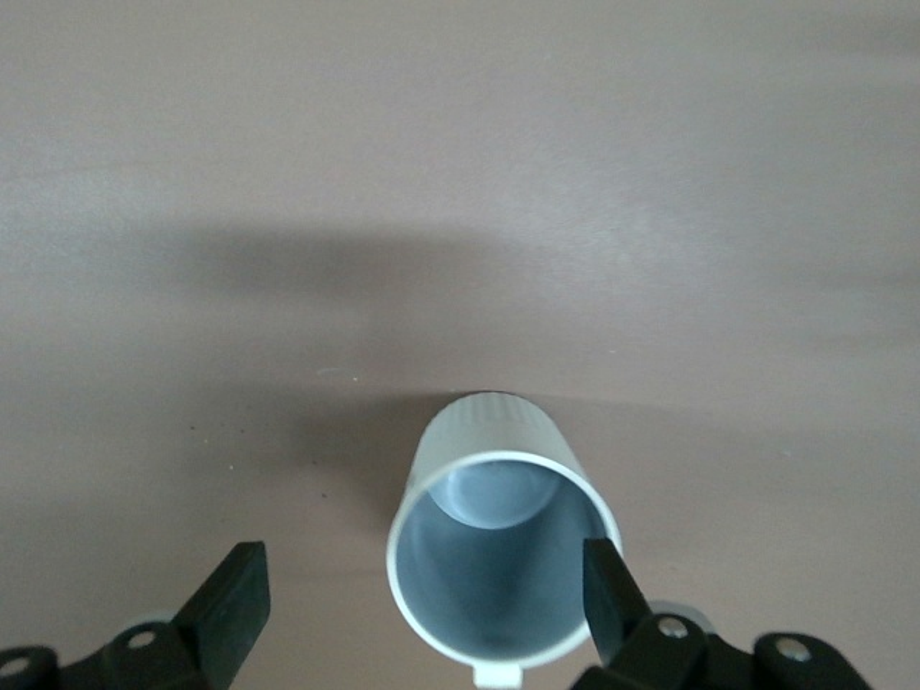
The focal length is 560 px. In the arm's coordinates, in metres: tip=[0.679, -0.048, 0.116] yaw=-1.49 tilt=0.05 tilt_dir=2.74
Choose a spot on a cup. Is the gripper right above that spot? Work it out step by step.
Cup: at (498, 552)
Going straight down, the gripper lands at: (446, 423)
Gap right in the image ~ 0.026 m
Gap up in the image ~ -0.056 m
Image right, in the arm's axes = (cos(yaw), sin(yaw)) = (cos(-1.49), sin(-1.49)) = (0.081, -0.997)
Image up, in the arm's axes = (-sin(yaw), cos(yaw)) = (0.997, 0.081)
Move = gap right * image right + gap up * image up = 0.026 * (0.081, -0.997) + (-0.056) * (0.997, 0.081) = (-0.054, -0.030) m
Goal = tip + move = (0.679, -0.048) + (-0.054, -0.030) = (0.625, -0.078) m
Distance to move = sqrt((-0.054)**2 + (-0.030)**2) = 0.062 m
Lined up (within 0.02 m)? 0.062 >= 0.02, so no
